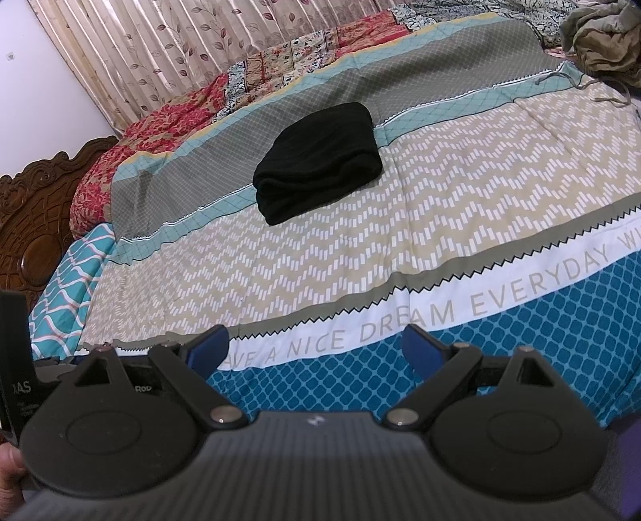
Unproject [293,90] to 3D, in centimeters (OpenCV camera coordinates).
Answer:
(-4.9, -37.1, 60.9)

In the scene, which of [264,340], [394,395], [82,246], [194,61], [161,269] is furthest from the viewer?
[194,61]

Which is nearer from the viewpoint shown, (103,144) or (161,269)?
(161,269)

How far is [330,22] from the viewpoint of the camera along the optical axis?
39.11 inches

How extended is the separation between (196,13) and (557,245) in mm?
1424

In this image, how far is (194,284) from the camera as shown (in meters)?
0.413

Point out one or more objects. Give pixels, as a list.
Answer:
- carved wooden headboard (36,209)
- crumpled olive garment (604,38)

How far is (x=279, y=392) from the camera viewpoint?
0.229 meters

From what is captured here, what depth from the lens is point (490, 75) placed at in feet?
1.365

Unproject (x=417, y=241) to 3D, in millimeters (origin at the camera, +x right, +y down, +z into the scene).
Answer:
(93, -10, 258)

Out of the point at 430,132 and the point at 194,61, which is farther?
the point at 194,61

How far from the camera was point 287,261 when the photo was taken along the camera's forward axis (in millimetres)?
352

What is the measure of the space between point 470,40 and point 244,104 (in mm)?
638

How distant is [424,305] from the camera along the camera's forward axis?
0.213 meters

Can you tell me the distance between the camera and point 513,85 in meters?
0.359

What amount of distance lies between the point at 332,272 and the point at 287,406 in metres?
0.139

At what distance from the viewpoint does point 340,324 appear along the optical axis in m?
0.247

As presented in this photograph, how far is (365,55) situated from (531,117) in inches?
16.29
